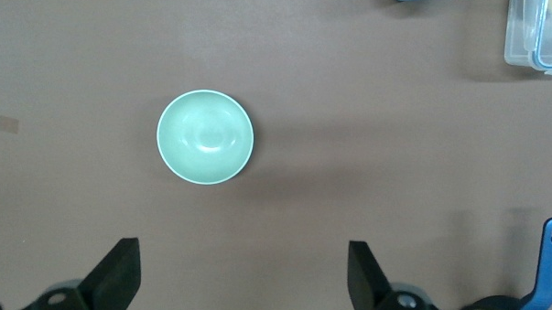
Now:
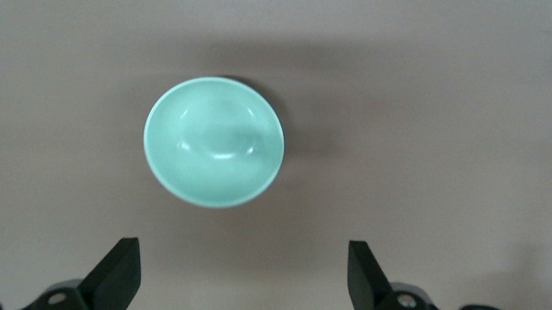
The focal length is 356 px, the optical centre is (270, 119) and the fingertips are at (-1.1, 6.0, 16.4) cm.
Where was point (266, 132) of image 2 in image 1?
[242, 130]
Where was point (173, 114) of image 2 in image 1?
[177, 119]
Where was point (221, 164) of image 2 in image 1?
[211, 154]
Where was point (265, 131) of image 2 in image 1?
[241, 130]
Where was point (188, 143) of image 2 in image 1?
[188, 141]
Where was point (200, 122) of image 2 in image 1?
[197, 126]
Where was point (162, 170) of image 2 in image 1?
[169, 159]
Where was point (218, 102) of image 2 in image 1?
[208, 111]
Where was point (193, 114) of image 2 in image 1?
[191, 120]
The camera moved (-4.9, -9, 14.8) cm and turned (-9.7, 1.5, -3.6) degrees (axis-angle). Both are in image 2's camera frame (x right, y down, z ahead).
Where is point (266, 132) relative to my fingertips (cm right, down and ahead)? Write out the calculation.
In image 1: (242, 130)
Lens distortion: small
With the camera's turn undone = (242, 130) rotated by (9.7, -1.5, 3.6) degrees = (234, 67)
Shift in y = 67 - 132 = -65 px
Pixels from centre = 67 - 119 = -52 px
Depth = (focal length * move down - pixels from centre * move ahead) / shift = (356 * (-9) - (-52) * 14.8) / (-65) = (-3204 - (-769.6)) / (-65) = -2434.4 / (-65) = 37.5 cm
Right of the camera = (x - centre x) * depth / focal length = (266 - 270) * 37.5 / 356 = -0.4 cm
Down from the camera = (y - centre y) * depth / focal length = (132 - 119) * 37.5 / 356 = 1.4 cm
From the fingertips = (right, down, depth) - fingertips = (-0.4, 1.4, 37.5) - (-1.1, 6.0, 16.4) = (0.7, -4.6, 21.1) cm
Between the fingers? no
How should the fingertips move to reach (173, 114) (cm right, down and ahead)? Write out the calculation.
In image 1: (177, 119)
Lens distortion: small
With the camera's turn undone = (177, 119) rotated by (9.7, -1.5, 3.6) degrees = (167, 52)
Shift in y = 52 - 114 = -62 px
Pixels from centre = 52 - 119 = -67 px
Depth = (focal length * move down - pixels from centre * move ahead) / shift = (356 * (-9) - (-67) * 14.8) / (-62) = (-3204 - (-991.6)) / (-62) = -2212.4 / (-62) = 35.7 cm
Right of the camera = (x - centre x) * depth / focal length = (173 - 270) * 35.7 / 356 = -9.7 cm
Down from the camera = (y - centre y) * depth / focal length = (114 - 119) * 35.7 / 356 = -0.5 cm
From the fingertips = (right, down, depth) - fingertips = (-9.7, -0.5, 35.7) - (-1.1, 6.0, 16.4) = (-8.6, -6.5, 19.3) cm
Between the fingers? no
